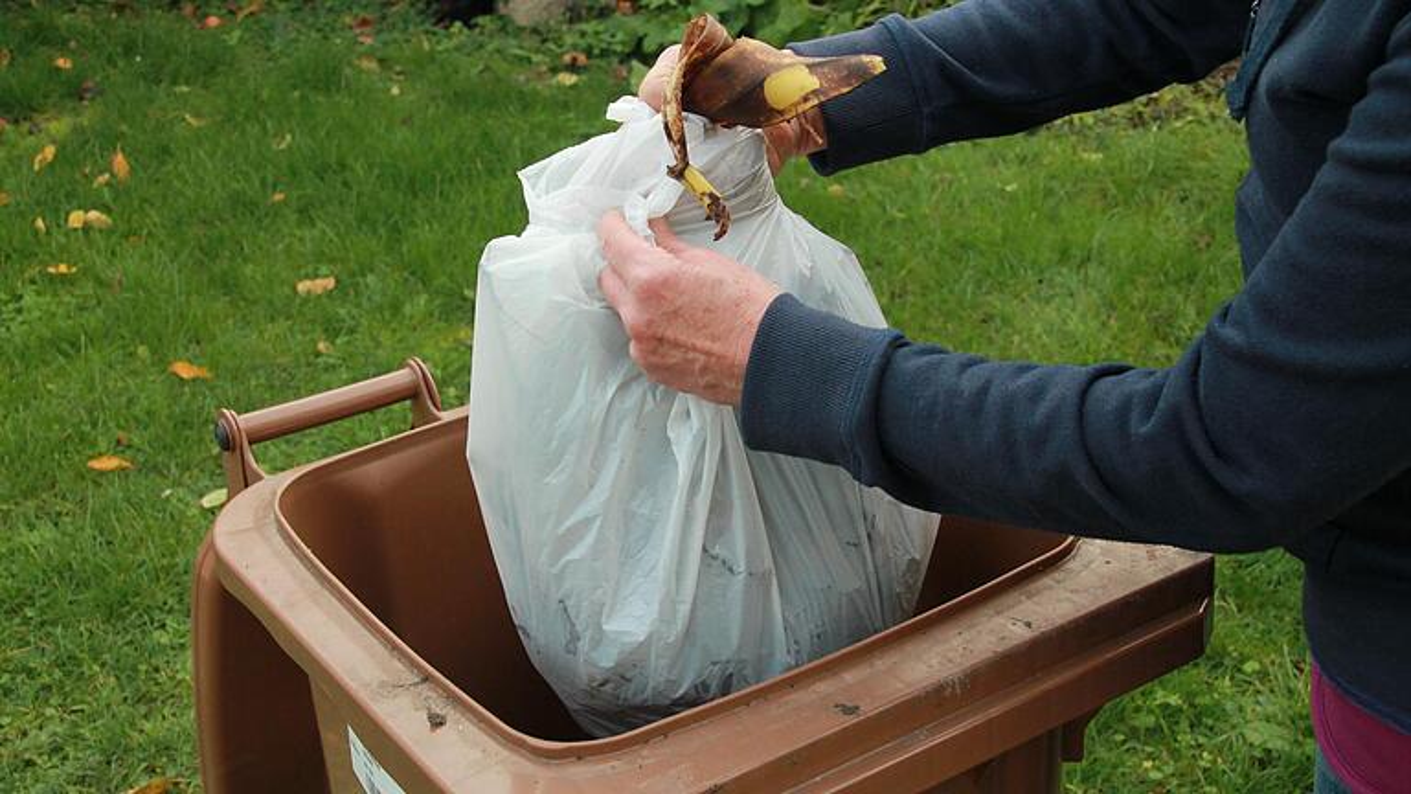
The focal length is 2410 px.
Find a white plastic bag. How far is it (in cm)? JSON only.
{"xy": [660, 464], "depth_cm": 171.9}
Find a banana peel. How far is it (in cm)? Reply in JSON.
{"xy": [745, 94], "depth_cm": 165.4}
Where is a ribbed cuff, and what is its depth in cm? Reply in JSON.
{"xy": [809, 383], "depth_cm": 149.2}
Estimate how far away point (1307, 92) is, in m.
1.425
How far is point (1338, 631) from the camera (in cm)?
155.2
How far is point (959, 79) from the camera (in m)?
1.829
